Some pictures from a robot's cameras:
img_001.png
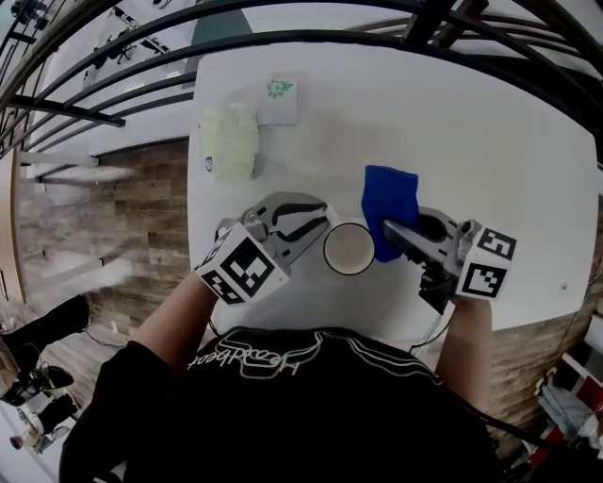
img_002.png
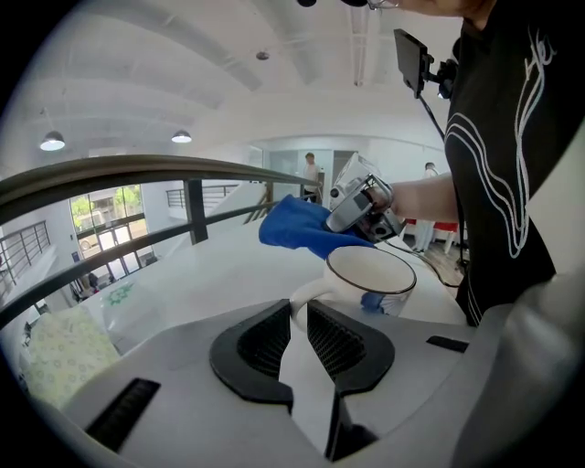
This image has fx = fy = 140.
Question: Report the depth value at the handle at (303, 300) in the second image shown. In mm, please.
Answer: 103 millimeters.

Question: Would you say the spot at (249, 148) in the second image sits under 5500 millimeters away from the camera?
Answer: Yes.

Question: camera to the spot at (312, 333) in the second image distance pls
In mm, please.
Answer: 94 millimeters.

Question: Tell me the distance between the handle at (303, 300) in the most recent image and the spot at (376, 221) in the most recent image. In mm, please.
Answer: 179 millimeters.

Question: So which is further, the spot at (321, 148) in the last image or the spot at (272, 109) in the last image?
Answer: The spot at (321, 148) in the last image.

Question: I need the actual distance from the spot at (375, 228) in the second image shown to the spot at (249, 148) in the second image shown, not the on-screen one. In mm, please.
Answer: 5053 millimeters.

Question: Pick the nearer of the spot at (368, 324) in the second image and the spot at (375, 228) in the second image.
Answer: The spot at (368, 324) in the second image.

